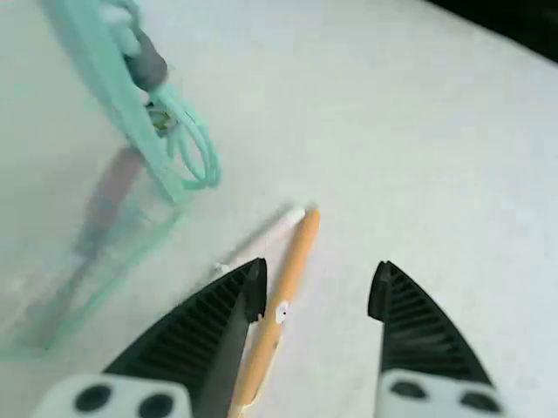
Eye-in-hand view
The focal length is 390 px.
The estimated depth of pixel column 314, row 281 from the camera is 26.0 cm.
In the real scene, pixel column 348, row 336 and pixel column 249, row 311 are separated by 14.5 cm, point to point.
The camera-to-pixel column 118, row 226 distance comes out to 26.1 cm.
